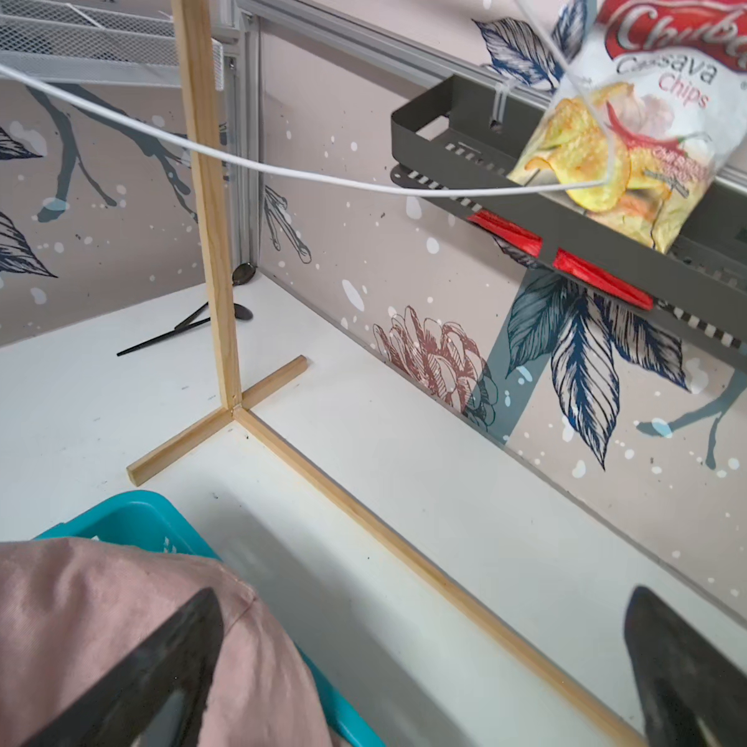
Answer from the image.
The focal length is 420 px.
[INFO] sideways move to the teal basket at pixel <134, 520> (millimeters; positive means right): -251
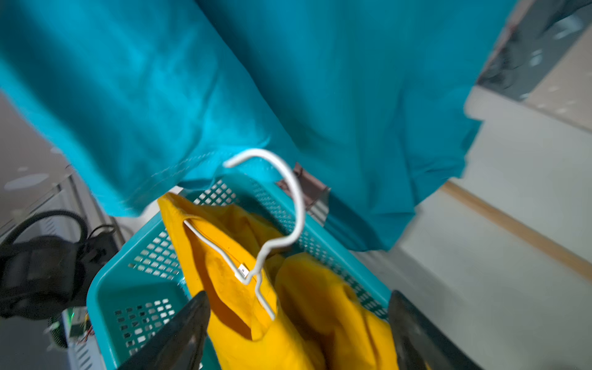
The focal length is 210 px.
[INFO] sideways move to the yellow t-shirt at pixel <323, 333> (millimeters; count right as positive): 26
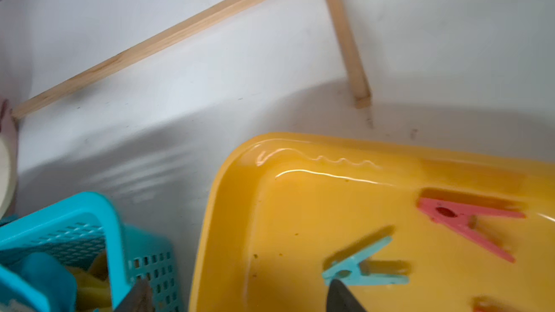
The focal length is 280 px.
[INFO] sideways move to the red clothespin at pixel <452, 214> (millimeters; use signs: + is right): 144
